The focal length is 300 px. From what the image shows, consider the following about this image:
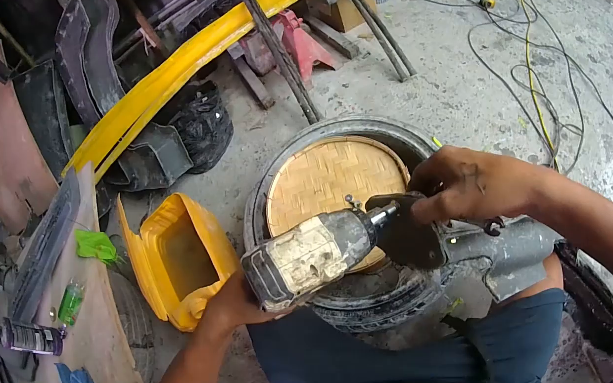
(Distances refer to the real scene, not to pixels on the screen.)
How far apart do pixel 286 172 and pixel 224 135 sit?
64.5 centimetres

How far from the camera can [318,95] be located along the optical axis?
4.224 feet

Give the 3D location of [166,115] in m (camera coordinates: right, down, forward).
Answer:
(-0.677, -0.359, 1.314)

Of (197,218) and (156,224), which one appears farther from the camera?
(156,224)

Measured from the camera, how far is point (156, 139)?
3.899 feet

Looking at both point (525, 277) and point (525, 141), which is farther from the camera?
point (525, 141)

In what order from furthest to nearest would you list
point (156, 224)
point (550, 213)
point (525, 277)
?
point (156, 224) → point (525, 277) → point (550, 213)

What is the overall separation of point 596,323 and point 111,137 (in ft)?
6.294

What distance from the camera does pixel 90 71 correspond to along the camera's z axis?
103.6 cm

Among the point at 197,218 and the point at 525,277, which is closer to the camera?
the point at 525,277

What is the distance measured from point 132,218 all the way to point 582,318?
6.129 ft

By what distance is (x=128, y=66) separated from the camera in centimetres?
160.6

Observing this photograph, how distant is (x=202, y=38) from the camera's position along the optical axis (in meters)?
1.150

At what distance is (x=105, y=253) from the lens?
65.2 centimetres

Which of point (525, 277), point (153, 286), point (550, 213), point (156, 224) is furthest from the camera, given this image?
point (156, 224)

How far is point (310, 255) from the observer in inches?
9.69

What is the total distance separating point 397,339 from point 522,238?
0.579 metres

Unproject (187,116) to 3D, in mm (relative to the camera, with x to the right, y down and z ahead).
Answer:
(-542, -333, 1260)

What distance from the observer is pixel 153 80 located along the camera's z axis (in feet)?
3.655

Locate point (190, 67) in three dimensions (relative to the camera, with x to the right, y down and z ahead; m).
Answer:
(-0.499, -0.516, 1.139)

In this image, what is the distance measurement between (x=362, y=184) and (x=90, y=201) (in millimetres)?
794

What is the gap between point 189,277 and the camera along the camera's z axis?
3.147 feet

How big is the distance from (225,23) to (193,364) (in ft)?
4.123
